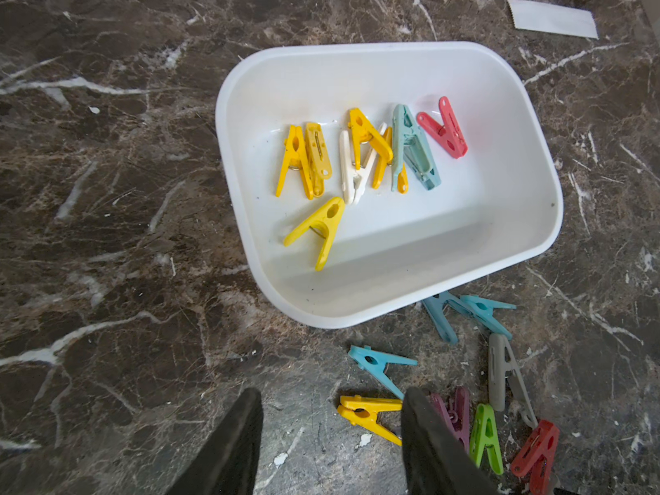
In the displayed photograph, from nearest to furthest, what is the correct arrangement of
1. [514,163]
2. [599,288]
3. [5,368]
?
[5,368], [514,163], [599,288]

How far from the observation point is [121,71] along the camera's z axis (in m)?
0.204

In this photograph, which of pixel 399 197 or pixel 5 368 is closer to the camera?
pixel 5 368

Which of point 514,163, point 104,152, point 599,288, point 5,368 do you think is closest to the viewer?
point 5,368

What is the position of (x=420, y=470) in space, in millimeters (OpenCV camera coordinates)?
(26, 60, 80)

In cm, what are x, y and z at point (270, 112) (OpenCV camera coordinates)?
(-4.5, -9.5, 20.8)

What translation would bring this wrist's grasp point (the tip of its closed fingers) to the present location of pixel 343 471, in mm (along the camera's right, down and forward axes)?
(10, 102, 106)

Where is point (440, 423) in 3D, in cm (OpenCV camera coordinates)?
(3.1, 4.6, 7.8)

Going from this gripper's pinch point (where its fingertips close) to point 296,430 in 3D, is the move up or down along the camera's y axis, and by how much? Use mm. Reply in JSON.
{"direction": "down", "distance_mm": 71}

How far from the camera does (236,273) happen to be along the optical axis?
203mm

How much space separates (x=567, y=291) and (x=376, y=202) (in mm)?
229

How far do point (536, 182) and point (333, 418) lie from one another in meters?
0.240

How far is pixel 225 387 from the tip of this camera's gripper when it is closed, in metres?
0.124

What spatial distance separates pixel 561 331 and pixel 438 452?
0.976 ft

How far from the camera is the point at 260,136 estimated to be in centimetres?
22.0

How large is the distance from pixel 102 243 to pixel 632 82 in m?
0.650

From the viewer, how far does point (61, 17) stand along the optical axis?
0.199 m

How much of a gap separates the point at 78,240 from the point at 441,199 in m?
0.284

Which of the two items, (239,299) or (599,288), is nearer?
(239,299)

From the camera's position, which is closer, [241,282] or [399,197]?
[241,282]

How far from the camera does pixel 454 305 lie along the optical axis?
0.792ft

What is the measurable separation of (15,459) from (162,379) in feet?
0.257

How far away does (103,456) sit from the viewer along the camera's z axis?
165 mm

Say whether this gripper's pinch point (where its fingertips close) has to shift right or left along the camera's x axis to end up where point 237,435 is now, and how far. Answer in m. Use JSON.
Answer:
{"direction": "left", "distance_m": 0.025}

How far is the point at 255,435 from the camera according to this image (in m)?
0.093

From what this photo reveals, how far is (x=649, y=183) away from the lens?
1.185ft

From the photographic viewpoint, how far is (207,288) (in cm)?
19.6
